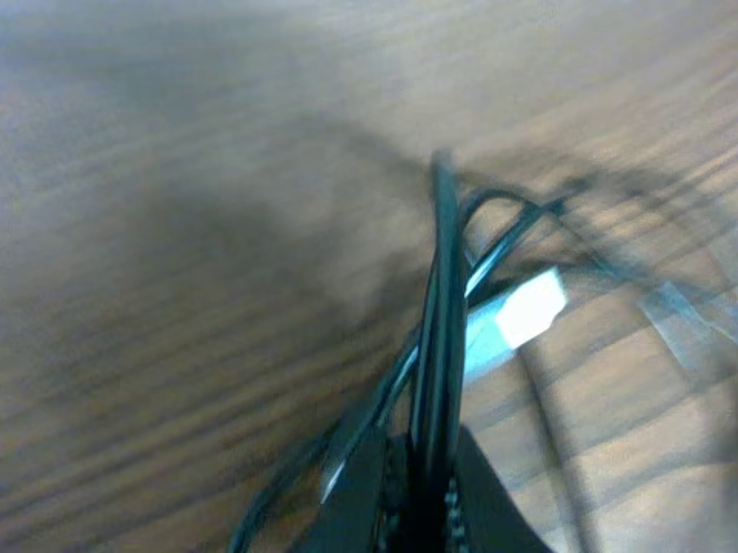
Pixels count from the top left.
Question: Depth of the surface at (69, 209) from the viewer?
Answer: Around 13.5 cm

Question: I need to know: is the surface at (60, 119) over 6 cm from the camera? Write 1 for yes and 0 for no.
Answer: 1

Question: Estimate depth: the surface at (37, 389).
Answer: Around 12.2 cm

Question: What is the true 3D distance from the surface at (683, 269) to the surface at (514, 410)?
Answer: Around 7.7 cm

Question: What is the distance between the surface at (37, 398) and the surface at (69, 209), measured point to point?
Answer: Around 4.7 cm

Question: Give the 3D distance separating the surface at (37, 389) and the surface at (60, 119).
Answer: Around 7.2 cm

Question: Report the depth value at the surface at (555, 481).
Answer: Around 12.8 cm

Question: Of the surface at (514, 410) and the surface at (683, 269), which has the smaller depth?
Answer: The surface at (514, 410)

